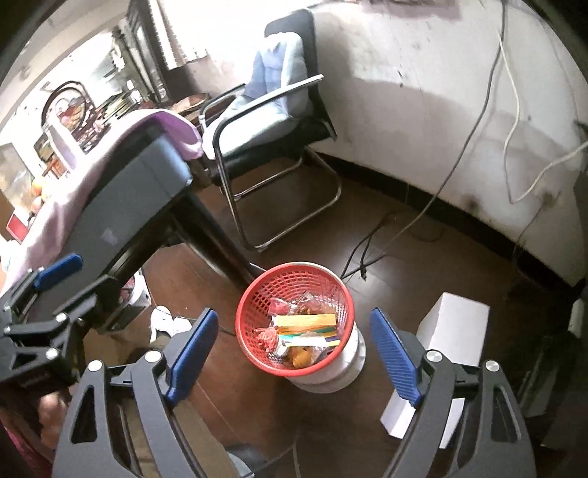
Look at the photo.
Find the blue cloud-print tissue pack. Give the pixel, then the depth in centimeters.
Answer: I don't see any blue cloud-print tissue pack in this image.
depth from camera for the black chair at (279, 121)
Answer: About 65.1 centimeters
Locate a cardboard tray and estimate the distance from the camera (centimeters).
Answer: I can't answer that: there isn't a cardboard tray in the photo.
